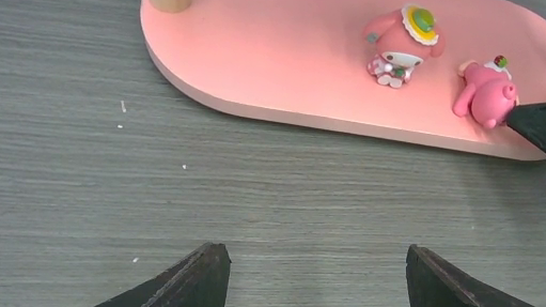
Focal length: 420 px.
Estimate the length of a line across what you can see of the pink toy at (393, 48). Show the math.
True size ≈ 5.8 cm
Opposite edges: (368, 63), (435, 25)
Apparent size = √((435 - 368)² + (63 - 25)²) = 77 px
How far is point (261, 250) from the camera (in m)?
0.279
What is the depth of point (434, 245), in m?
0.307
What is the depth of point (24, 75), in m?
0.299
